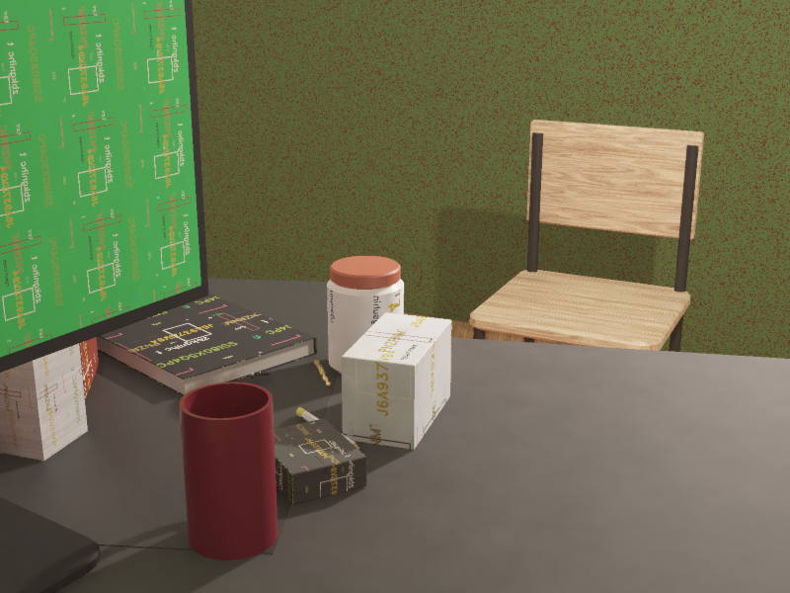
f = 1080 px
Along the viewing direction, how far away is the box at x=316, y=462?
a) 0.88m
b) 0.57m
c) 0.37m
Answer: a)
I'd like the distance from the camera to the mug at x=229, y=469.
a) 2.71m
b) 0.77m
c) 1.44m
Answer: b)
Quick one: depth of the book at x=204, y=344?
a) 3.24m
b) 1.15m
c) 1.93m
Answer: b)
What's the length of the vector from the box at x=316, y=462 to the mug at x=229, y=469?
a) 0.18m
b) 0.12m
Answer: b)
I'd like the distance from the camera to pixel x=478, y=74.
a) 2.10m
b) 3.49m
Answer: b)
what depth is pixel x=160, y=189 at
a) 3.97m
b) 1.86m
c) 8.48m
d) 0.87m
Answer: d)
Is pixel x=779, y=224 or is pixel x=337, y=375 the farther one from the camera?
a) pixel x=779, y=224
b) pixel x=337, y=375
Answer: a)
